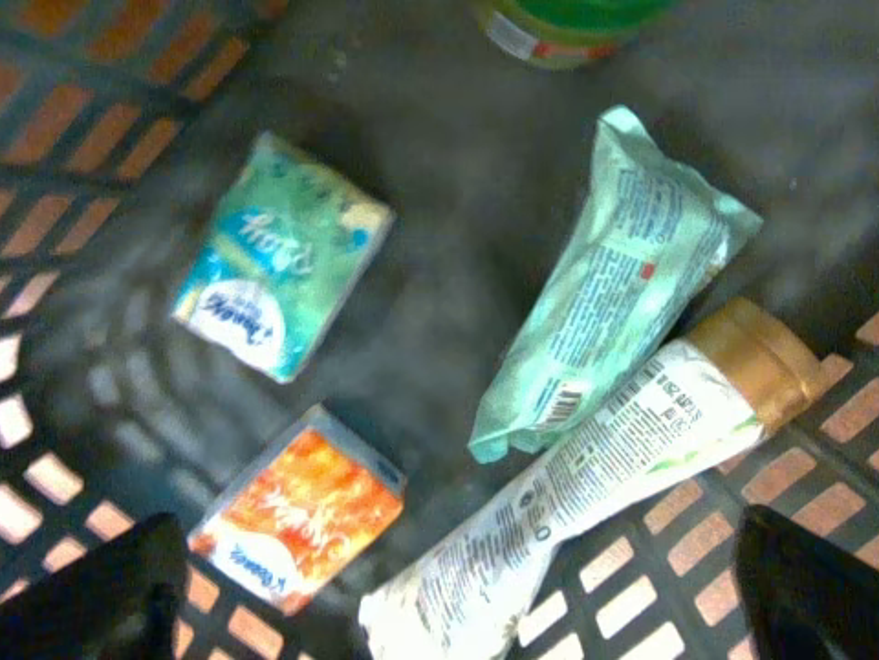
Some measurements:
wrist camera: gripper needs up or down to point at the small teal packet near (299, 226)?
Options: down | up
up
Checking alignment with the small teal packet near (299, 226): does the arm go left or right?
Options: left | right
left
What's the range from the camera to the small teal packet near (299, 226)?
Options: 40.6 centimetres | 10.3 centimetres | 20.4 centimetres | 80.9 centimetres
20.4 centimetres
